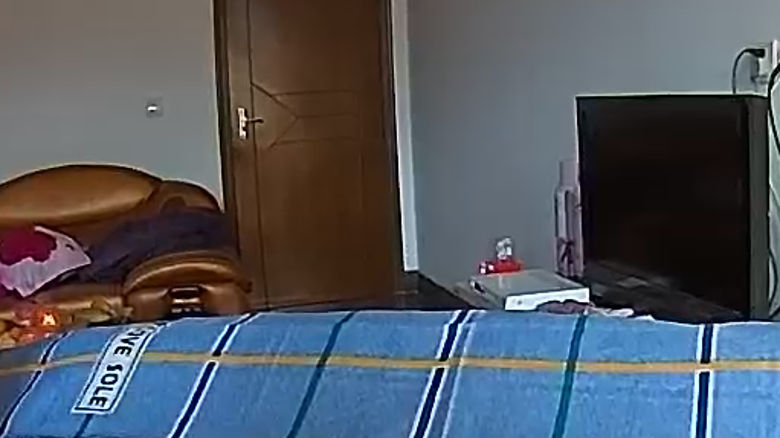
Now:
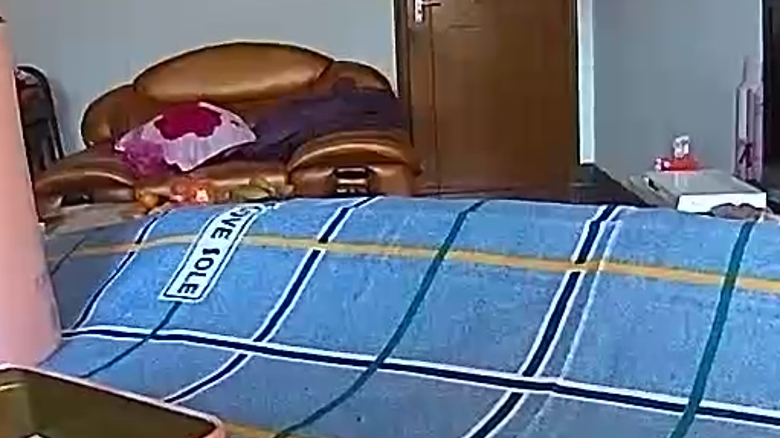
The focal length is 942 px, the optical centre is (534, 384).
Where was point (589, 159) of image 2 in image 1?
[413, 267]
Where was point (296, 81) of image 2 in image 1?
[128, 203]
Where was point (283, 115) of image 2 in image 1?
[116, 237]
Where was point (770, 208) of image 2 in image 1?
[593, 301]
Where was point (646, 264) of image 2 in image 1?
[499, 358]
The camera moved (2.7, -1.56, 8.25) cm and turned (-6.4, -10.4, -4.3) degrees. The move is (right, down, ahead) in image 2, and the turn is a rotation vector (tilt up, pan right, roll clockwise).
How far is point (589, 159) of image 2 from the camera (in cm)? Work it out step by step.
In image 1: (413, 267)
Lens distortion: small
Without the rotation = (413, 267) rotated by (6.4, 10.4, 4.3) degrees = (597, 157)
Disparity in x = 597 − 589 = 8 px, too small to triangulate
Estimated depth ≈ 460.8 cm
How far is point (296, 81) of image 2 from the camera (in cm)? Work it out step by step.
In image 1: (128, 203)
Lens distortion: too large to triangulate
Estimated depth ≈ 369.5 cm
